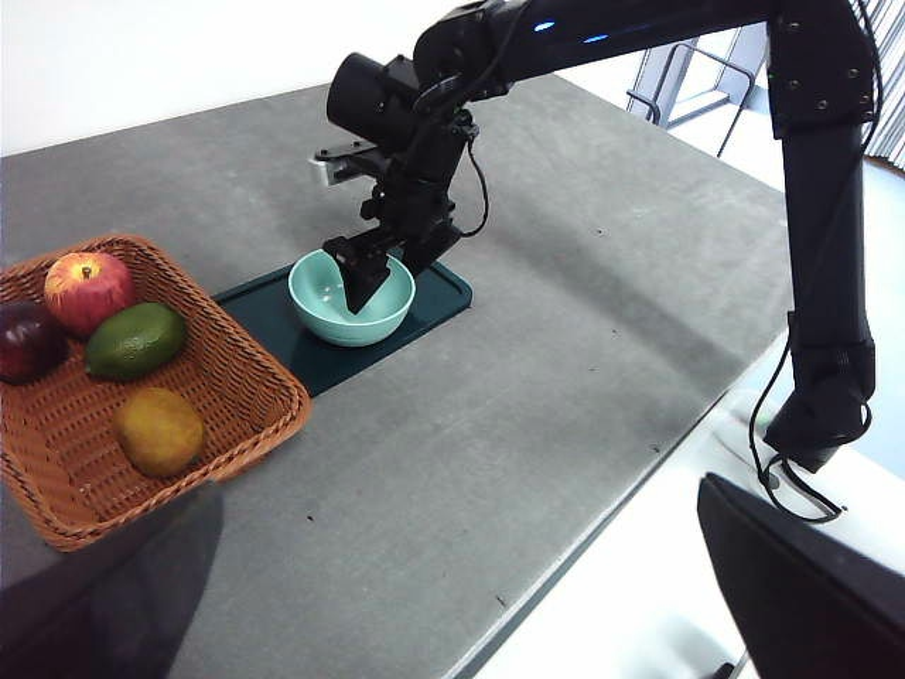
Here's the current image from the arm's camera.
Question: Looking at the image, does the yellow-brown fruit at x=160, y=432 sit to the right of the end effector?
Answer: no

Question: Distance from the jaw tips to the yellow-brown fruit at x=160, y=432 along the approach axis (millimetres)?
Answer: approximately 315 mm

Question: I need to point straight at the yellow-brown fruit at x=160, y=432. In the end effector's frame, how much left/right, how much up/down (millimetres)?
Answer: left 223 mm, down 158 mm

